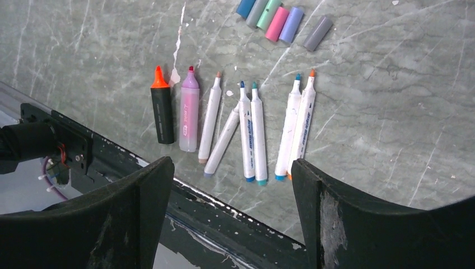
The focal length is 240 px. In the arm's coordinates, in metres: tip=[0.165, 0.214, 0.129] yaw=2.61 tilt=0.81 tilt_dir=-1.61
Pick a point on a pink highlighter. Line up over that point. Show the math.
Pink highlighter: at (190, 87)
Where the gripper would land: (285, 134)
Gap right in the image: about -0.113 m
Gap up in the image: about 0.047 m
Image right, in the arm's axes = (cos(yaw), sin(yaw)) = (cos(2.61), sin(2.61)) = (-0.862, 0.507)
Image up, in the arm's axes = (-sin(yaw), cos(yaw)) = (-0.507, -0.862)
Move = gap right * image right + gap up * image up = -0.113 * (-0.862, 0.507) + 0.047 * (-0.507, -0.862) = (0.074, -0.098) m
Target = tip + move = (0.165, 0.214) + (0.074, -0.098) = (0.239, 0.116) m
Distance to move = sqrt(0.074^2 + (-0.098)^2) = 0.123 m
Lined up before moving (within 0.02 m)? 0.123 >= 0.02, so no
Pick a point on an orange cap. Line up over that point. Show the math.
Orange cap: at (159, 83)
Where the gripper would land: (285, 134)
Gap right in the image: about -0.158 m
Gap up in the image: about 0.052 m
Image right, in the arm's axes = (cos(yaw), sin(yaw)) = (cos(2.61), sin(2.61)) = (-0.862, 0.507)
Image up, in the arm's axes = (-sin(yaw), cos(yaw)) = (-0.507, -0.862)
Move = gap right * image right + gap up * image up = -0.158 * (-0.862, 0.507) + 0.052 * (-0.507, -0.862) = (0.110, -0.125) m
Target = tip + move = (0.165, 0.214) + (0.110, -0.125) = (0.275, 0.089) m
Distance to move = sqrt(0.110^2 + (-0.125)^2) = 0.167 m
Lined up before moving (within 0.02 m)? 0.167 >= 0.02, so no
